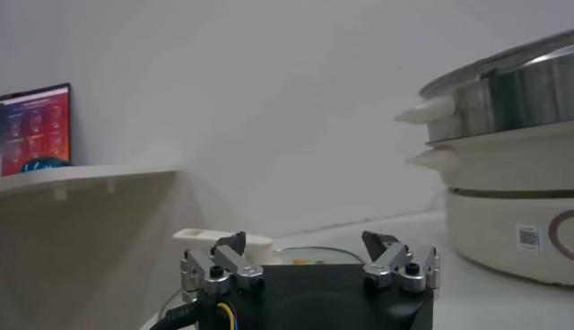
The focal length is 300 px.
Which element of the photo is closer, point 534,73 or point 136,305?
point 534,73

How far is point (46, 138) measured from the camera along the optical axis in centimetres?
66.3

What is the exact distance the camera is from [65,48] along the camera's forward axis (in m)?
0.696

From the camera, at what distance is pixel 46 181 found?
357 mm

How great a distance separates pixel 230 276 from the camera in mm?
159

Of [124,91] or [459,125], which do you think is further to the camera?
[124,91]

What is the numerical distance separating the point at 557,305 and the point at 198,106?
26.45 inches

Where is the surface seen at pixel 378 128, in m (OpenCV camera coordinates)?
(0.201, -0.088, 0.663)

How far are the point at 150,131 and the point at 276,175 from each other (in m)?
0.317

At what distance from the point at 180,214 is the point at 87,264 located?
27.0cm

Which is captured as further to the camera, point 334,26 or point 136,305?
point 136,305

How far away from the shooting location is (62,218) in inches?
28.04

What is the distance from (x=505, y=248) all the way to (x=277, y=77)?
0.533 m

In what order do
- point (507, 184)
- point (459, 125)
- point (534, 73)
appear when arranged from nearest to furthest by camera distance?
point (534, 73), point (507, 184), point (459, 125)

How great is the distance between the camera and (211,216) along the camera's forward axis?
696 mm

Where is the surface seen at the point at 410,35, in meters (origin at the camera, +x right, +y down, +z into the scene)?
(0.268, -0.294, 0.651)

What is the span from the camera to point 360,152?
66.9 cm

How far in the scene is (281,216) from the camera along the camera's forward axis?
0.687 m

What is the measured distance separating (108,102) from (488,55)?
2.875 feet

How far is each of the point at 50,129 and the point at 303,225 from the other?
0.619 metres

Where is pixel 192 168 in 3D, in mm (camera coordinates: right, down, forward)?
(-229, 1, 692)

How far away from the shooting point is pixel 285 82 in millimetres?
671

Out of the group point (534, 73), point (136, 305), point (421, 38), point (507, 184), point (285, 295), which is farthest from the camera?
point (136, 305)
